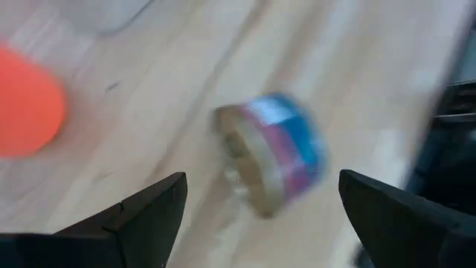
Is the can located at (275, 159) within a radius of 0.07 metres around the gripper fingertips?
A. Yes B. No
A
